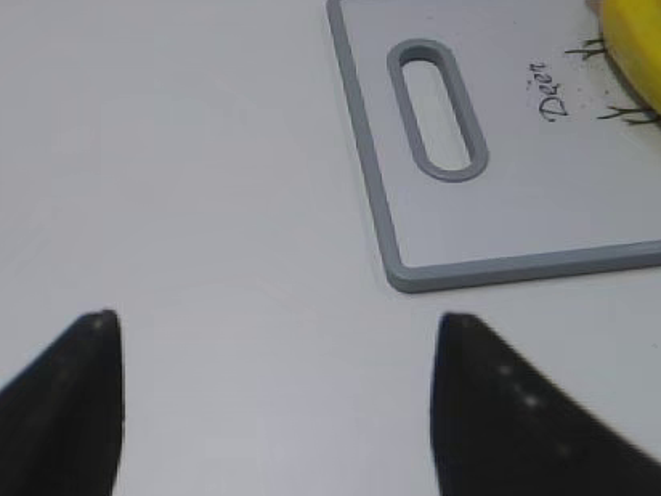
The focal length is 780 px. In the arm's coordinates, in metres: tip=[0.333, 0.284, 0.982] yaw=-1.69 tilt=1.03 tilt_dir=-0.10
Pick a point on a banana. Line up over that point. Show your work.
Banana: at (658, 56)
Where the gripper would land: below the image
Gap right in the image ~ 0.200 m
Gap up in the image ~ 0.258 m
Image right, in the arm's axes = (cos(yaw), sin(yaw)) = (cos(-1.69), sin(-1.69)) = (-0.119, -0.993)
Image up, in the arm's axes = (-sin(yaw), cos(yaw)) = (0.993, -0.119)
Move = gap right * image right + gap up * image up = 0.200 * (-0.119, -0.993) + 0.258 * (0.993, -0.119) = (0.232, -0.229) m
Target = tip + move = (0.333, 0.284) + (0.232, -0.229) = (0.565, 0.055) m
Distance to move = sqrt(0.232**2 + (-0.229)**2) = 0.326 m
Lined up already (within 0.02 m)? 0.326 >= 0.02, so no
